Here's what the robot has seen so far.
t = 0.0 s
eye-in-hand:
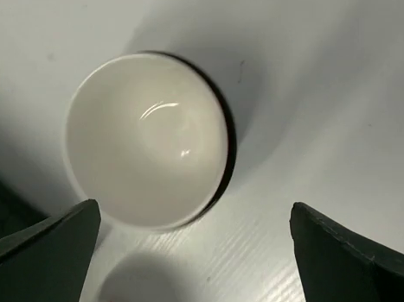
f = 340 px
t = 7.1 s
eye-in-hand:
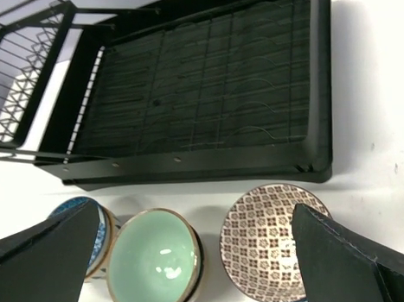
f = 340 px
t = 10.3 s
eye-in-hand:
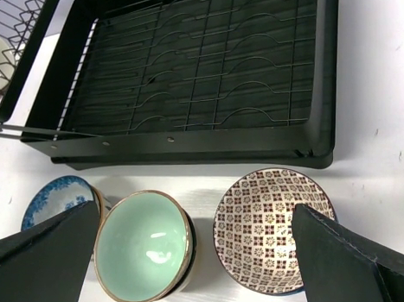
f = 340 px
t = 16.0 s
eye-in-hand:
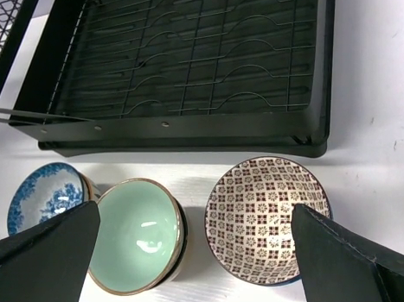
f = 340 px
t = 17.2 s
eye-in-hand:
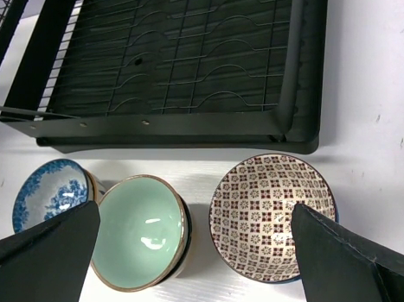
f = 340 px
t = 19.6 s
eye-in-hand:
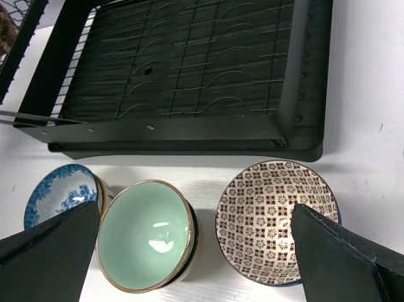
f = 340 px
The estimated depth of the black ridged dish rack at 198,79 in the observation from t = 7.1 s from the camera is 54.2 cm.
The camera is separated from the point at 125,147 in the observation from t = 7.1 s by 55.0 cm.
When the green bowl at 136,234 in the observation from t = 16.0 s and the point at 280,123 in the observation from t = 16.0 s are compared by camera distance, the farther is the green bowl at 136,234 in the observation from t = 16.0 s.
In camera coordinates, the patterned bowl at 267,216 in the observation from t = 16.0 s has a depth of 35.3 cm.
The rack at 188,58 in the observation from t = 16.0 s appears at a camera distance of 48.9 cm.
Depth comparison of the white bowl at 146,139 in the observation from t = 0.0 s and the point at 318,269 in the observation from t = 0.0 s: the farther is the white bowl at 146,139 in the observation from t = 0.0 s.
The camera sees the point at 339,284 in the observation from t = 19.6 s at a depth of 9.2 cm.
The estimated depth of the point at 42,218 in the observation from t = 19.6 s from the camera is 46.9 cm.
